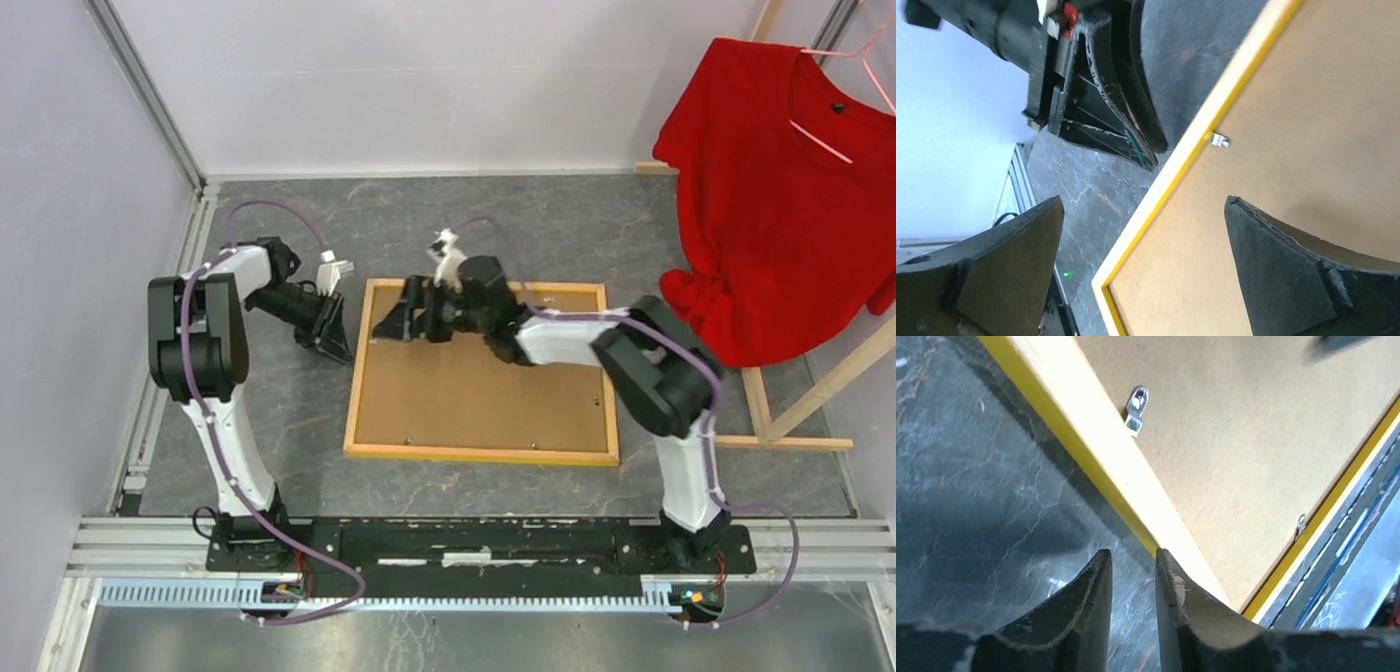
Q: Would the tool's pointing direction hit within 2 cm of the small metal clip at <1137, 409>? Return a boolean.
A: false
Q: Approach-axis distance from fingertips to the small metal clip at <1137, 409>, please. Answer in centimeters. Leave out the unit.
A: 3
